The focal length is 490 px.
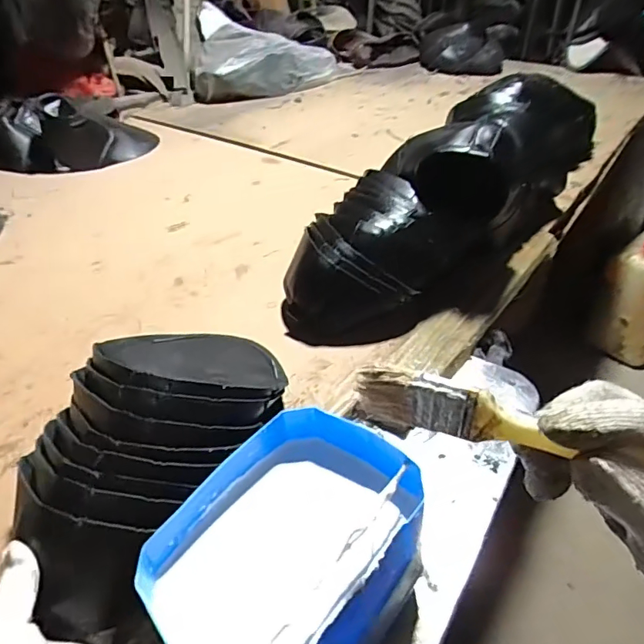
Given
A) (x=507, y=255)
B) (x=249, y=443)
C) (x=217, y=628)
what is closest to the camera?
(x=217, y=628)

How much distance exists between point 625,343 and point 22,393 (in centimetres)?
161.7

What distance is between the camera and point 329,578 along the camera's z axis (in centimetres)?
30.7

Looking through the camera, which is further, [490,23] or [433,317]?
[490,23]

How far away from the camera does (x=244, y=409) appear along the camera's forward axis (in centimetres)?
45.2

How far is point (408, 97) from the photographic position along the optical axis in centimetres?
135.9

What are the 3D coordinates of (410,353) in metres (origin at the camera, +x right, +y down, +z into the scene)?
(0.110, 0.039, 0.611)

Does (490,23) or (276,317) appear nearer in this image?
(276,317)

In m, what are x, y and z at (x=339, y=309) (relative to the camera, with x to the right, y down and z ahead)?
(0.022, -0.016, 0.614)

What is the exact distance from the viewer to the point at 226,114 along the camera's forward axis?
4.381 ft

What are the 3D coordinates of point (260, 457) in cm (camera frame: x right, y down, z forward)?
(-5.1, 11.4, 41.1)

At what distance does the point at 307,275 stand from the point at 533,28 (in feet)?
7.64

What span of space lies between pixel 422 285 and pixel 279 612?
44.2 centimetres

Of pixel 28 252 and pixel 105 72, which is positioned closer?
pixel 28 252

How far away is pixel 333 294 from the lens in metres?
0.61

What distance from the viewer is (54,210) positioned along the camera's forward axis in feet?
3.10

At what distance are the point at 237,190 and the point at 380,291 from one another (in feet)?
1.70

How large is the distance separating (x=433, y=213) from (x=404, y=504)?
15.44 inches

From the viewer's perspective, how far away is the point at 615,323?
1521 millimetres

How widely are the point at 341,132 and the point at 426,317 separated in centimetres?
71.7

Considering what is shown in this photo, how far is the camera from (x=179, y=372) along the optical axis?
55.9 centimetres

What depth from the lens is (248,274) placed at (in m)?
0.76

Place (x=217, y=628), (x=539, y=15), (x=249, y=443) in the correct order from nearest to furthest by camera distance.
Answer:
(x=217, y=628)
(x=249, y=443)
(x=539, y=15)
